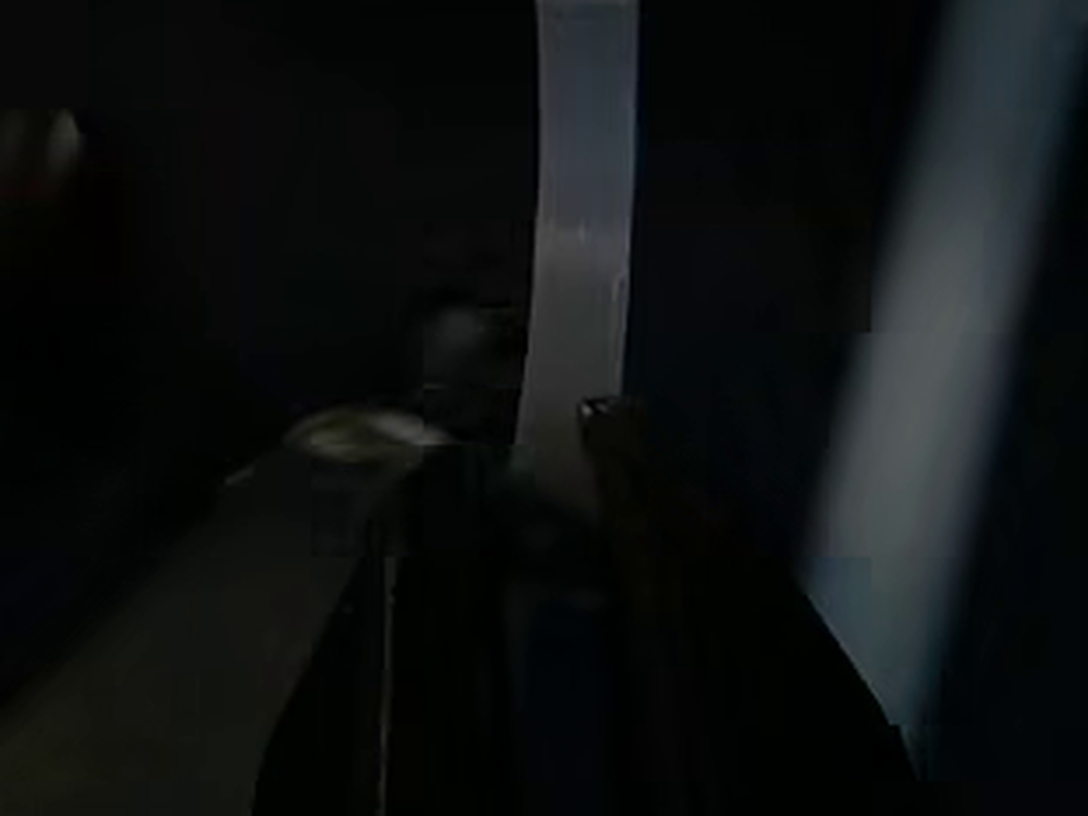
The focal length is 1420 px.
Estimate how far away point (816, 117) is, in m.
0.580
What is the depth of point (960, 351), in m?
0.572
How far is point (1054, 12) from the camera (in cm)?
56.7
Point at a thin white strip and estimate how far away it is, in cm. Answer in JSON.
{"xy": [907, 453], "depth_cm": 57.5}
